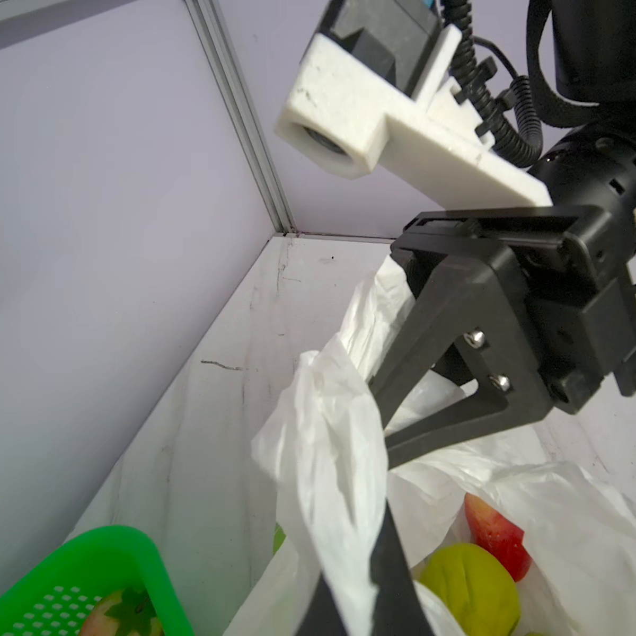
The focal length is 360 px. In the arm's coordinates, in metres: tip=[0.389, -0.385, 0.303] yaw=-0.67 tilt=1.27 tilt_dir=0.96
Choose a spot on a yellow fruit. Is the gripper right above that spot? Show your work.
Yellow fruit: pixel (470, 581)
Where the gripper would land: (365, 520)
Error right in the picture ≈ 0.036 m
Error up in the picture ≈ 0.026 m, after correcting for the viewing angle (in raw pixels, the point is below the landing spot)
Picture right, in the arm's axes = (cos(yaw), sin(yaw)) = (cos(-0.67), sin(-0.67)) = (0.784, -0.621)
Picture up, in the arm's axes = (-sin(yaw), cos(yaw)) = (0.621, 0.784)
Move = error right × picture right + error up × picture up = 0.036 × (0.784, -0.621) + 0.026 × (0.621, 0.784) = (0.044, -0.002) m
Goal = tip + move = (0.389, -0.385) + (0.044, -0.002) = (0.433, -0.387) m
Distance to move = √(0.044² + (-0.002)²) = 0.044 m
Lined up (within 0.02 m)? 0.044 ≥ 0.02, so no
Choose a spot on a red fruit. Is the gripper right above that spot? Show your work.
Red fruit: pixel (495, 533)
Where the gripper would land: (365, 520)
Error right in the picture ≈ 0.062 m
Error up in the picture ≈ 0.058 m, after correcting for the viewing angle (in raw pixels, the point is below the landing spot)
Picture right, in the arm's axes = (cos(yaw), sin(yaw)) = (cos(-0.67), sin(-0.67)) = (0.784, -0.621)
Picture up, in the arm's axes = (-sin(yaw), cos(yaw)) = (0.621, 0.784)
Move = error right × picture right + error up × picture up = 0.062 × (0.784, -0.621) + 0.058 × (0.621, 0.784) = (0.085, 0.007) m
Goal = tip + move = (0.389, -0.385) + (0.085, 0.007) = (0.474, -0.378) m
Distance to move = √(0.085² + 0.007²) = 0.085 m
Lined up (within 0.02 m)? 0.085 ≥ 0.02, so no
